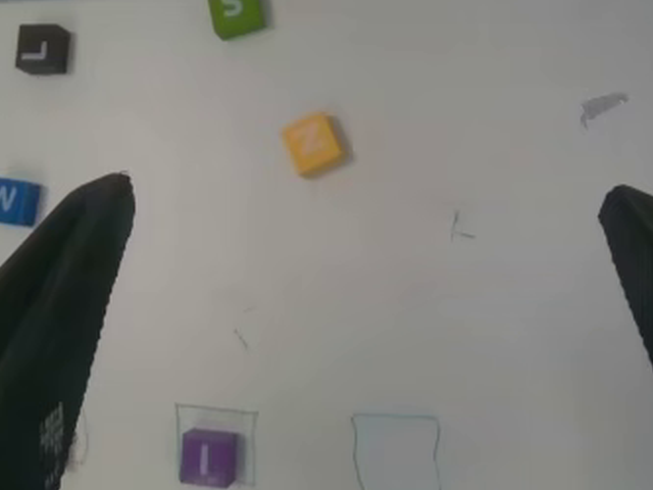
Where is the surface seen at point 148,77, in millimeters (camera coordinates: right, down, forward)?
(-118, -110, 414)

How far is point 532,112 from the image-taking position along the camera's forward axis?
14.58 inches

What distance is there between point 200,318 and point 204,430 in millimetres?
68

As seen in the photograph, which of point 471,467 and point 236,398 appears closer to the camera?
point 471,467

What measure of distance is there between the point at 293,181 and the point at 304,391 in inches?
5.01

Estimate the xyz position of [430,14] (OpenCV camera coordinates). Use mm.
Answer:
(63, -140, 384)

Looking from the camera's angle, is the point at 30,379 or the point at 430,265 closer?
the point at 30,379

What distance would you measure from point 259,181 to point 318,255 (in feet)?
0.196

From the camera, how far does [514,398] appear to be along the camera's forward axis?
36.3 centimetres

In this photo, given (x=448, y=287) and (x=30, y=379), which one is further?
(x=448, y=287)

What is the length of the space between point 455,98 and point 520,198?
0.231 ft

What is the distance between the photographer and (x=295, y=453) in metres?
0.382

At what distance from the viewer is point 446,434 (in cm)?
36.8

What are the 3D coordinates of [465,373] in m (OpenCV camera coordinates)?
(0.080, 0.073, 0.368)

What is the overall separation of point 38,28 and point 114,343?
213mm

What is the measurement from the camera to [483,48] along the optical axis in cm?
37.7

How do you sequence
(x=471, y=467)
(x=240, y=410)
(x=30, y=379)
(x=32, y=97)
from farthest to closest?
(x=32, y=97), (x=240, y=410), (x=471, y=467), (x=30, y=379)

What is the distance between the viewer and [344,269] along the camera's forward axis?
0.384 metres

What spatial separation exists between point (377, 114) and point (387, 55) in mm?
37

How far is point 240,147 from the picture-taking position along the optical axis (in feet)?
1.313

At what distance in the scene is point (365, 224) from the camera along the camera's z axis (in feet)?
1.258

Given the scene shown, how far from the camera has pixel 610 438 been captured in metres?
0.353

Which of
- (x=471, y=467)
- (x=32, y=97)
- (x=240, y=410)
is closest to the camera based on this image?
(x=471, y=467)
